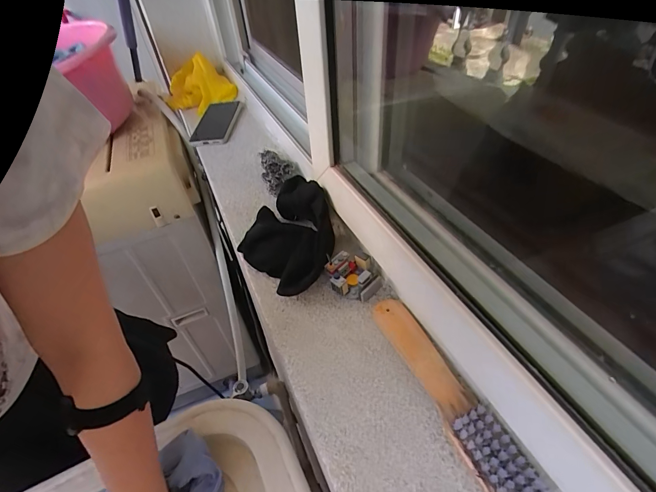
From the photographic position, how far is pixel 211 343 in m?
1.023

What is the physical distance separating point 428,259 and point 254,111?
0.534m

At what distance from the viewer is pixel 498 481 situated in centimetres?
25.6

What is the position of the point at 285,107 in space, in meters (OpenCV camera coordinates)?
(-0.080, -0.259, 0.673)

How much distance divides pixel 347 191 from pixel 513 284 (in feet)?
0.622

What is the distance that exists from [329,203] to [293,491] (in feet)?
1.100

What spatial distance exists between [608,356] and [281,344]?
0.278 meters

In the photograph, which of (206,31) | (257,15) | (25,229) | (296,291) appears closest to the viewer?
(25,229)

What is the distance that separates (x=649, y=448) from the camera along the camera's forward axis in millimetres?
204

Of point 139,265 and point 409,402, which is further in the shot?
point 139,265

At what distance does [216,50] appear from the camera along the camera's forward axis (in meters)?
0.853

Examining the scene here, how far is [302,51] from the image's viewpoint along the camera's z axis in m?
0.360

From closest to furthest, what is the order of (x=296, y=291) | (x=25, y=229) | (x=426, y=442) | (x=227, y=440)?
(x=25, y=229) → (x=426, y=442) → (x=296, y=291) → (x=227, y=440)

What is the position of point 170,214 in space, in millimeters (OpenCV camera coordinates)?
(-313, -62, 708)

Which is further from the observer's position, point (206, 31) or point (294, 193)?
point (206, 31)

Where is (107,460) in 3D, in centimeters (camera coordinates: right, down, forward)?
(-21.7, 21.2, 34.9)

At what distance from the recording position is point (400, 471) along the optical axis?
0.290m

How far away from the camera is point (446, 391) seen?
0.306 m

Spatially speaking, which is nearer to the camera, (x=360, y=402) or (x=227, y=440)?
(x=360, y=402)

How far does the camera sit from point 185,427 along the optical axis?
1.478ft

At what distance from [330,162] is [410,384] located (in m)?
0.253

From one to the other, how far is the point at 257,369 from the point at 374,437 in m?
0.977

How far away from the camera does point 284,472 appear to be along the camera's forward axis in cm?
41.1
